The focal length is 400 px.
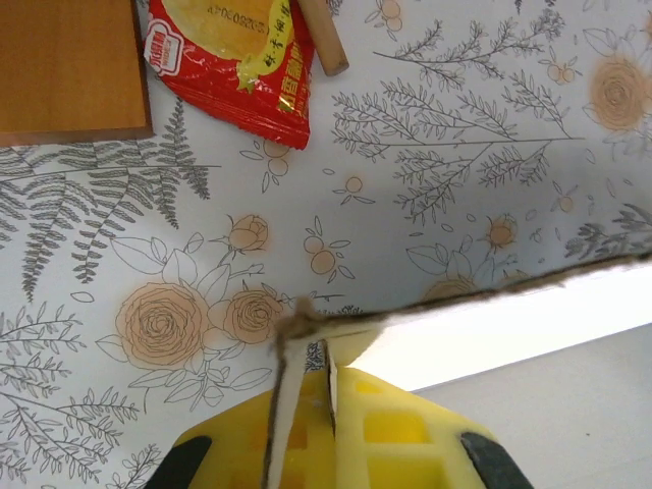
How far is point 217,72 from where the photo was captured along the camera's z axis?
0.165m

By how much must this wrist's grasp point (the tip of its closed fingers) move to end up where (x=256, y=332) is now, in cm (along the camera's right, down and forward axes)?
(-3.7, 0.8, 9.9)

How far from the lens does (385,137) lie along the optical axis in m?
0.207

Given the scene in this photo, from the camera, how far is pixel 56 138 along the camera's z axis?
0.162m

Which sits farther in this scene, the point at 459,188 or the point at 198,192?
the point at 459,188

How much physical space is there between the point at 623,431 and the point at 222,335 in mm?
228

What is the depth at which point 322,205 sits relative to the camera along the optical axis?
0.199 meters

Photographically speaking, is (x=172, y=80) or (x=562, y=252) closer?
(x=172, y=80)

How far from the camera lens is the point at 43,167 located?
17.0 cm

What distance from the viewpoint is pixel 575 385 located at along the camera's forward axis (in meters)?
0.220

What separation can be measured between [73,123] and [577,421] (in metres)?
0.287

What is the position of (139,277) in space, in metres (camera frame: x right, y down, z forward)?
(-0.087, 0.015, 0.180)

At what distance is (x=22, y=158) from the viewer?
16.8 cm

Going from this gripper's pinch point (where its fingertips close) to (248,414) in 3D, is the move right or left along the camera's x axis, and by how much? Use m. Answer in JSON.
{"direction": "left", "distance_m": 0.017}

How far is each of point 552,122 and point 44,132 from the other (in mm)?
257

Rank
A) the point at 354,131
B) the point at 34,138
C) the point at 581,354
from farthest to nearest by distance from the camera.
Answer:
the point at 581,354 → the point at 354,131 → the point at 34,138

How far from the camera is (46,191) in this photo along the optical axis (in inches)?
6.70

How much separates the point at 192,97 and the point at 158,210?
0.053 m

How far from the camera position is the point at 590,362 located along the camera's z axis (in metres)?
0.224

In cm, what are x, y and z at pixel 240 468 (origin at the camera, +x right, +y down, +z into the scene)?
(-1.3, 3.3, 5.9)

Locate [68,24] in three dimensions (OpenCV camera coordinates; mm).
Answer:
(-103, -87, 155)

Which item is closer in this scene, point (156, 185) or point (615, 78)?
point (156, 185)

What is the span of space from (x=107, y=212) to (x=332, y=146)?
0.359 feet

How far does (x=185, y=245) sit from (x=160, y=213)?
0.018m

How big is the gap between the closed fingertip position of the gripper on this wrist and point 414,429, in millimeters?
27

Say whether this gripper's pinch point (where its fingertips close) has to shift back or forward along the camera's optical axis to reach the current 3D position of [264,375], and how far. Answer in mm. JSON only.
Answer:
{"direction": "forward", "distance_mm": 100}

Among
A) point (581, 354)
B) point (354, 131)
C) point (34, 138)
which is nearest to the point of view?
point (34, 138)
